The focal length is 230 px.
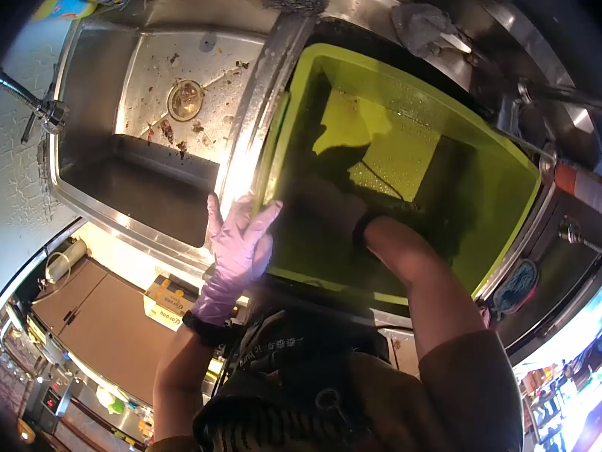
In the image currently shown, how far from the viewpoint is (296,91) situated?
9.21 inches

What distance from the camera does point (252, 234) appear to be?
29.5 cm

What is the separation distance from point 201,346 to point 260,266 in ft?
0.497

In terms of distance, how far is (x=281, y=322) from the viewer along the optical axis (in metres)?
0.388

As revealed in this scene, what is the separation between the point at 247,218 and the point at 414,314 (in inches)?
9.74

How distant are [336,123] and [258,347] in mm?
480

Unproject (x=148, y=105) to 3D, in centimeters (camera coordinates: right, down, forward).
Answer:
(-43.0, -33.8, 48.0)

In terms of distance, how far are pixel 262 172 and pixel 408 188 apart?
0.420 meters

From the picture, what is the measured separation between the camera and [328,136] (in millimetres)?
500

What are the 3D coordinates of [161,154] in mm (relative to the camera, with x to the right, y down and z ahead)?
(-462, -238, 637)

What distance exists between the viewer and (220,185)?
1.043 ft

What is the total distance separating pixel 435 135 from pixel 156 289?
5.516 feet

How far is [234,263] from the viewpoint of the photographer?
0.322 m

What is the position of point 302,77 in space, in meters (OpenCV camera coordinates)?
(0.000, -0.170, 0.226)

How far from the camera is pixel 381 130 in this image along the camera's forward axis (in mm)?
487

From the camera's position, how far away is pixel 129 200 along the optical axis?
475mm

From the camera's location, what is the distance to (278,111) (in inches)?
9.20
